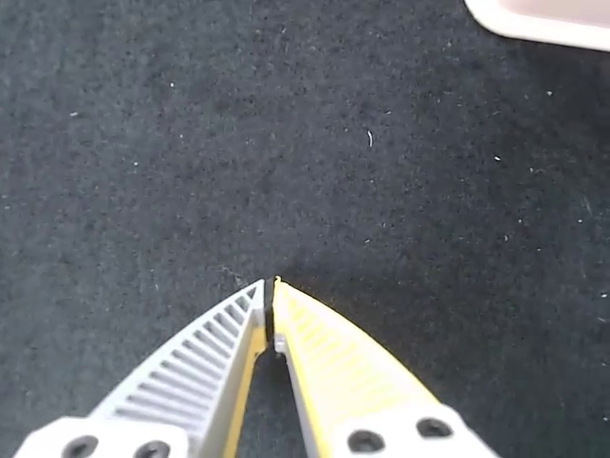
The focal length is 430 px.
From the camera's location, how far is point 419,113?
0.469ft

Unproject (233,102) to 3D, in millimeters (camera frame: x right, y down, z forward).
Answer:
(-19, -39, 139)

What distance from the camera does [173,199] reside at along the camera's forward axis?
135mm

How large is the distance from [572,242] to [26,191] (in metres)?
0.174

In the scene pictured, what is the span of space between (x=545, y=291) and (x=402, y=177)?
59 millimetres

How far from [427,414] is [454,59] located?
11.7 cm

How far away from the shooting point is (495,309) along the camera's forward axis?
13.9 cm

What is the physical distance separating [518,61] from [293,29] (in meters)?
0.076

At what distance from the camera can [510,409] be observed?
136 mm

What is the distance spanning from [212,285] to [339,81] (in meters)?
0.077

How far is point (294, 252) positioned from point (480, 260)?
2.36 inches

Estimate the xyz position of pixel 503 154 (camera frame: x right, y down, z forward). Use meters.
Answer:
(0.069, -0.023, 0.143)

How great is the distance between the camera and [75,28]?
0.453 feet

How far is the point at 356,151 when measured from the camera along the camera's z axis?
14.0 centimetres

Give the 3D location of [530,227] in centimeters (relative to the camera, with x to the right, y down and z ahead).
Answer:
(7.7, 0.1, 14.2)

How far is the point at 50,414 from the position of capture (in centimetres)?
12.7

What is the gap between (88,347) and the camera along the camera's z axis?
13.0cm

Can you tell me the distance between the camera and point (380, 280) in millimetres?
137
